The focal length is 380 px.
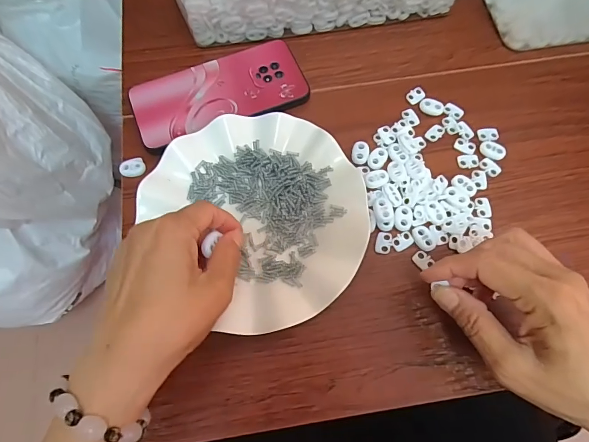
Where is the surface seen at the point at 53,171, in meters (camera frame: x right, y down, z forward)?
(-0.346, -0.071, 0.537)

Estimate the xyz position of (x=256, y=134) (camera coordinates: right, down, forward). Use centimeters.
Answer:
(-3.5, -7.8, 34.1)

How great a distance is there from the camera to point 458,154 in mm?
350

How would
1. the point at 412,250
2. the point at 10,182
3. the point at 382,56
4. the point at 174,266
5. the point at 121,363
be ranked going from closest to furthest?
1. the point at 121,363
2. the point at 174,266
3. the point at 412,250
4. the point at 382,56
5. the point at 10,182

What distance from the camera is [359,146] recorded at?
13.68 inches

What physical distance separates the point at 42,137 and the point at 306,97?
397 mm

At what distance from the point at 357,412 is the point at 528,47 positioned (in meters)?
0.39

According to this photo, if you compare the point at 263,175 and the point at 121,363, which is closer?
the point at 121,363

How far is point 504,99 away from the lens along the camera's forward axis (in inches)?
14.68

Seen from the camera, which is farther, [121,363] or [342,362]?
[342,362]

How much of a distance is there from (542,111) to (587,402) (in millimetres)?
276

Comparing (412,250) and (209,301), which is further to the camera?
(412,250)

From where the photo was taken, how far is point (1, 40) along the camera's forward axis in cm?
52.7

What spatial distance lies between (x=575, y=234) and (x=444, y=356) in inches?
6.13

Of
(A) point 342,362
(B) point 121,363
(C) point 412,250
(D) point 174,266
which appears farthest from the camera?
(C) point 412,250

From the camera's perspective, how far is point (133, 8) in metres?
0.41

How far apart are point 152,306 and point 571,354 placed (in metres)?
0.23

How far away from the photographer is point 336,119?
36.6cm

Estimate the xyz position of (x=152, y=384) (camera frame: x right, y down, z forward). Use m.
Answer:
(-0.078, 0.089, 0.207)

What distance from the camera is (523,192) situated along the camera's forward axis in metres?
0.34

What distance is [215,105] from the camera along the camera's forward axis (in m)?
0.36

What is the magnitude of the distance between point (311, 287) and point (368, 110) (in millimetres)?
186

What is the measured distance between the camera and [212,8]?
0.35 metres
